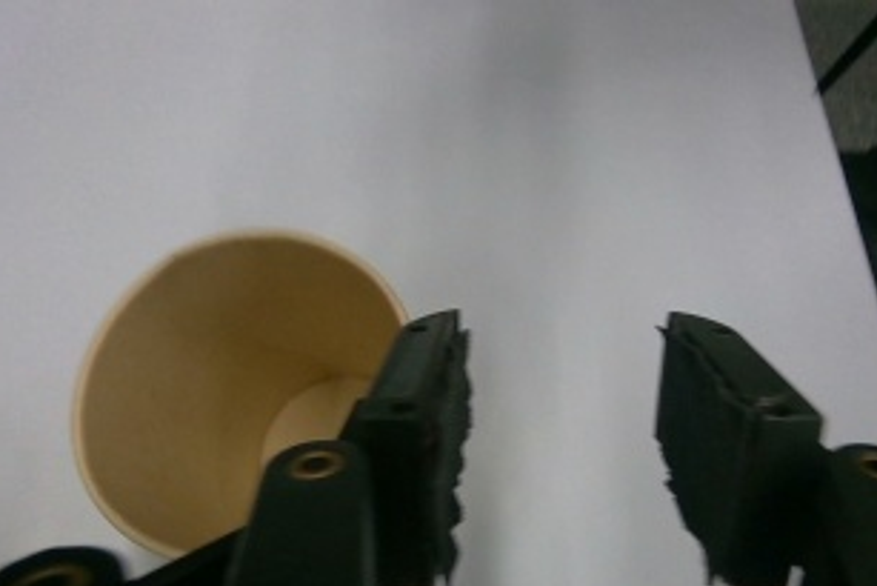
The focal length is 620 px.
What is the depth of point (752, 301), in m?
0.22
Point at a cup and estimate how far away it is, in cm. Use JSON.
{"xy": [207, 373], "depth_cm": 16.8}
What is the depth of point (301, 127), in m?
0.26
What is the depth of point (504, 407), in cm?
21.1
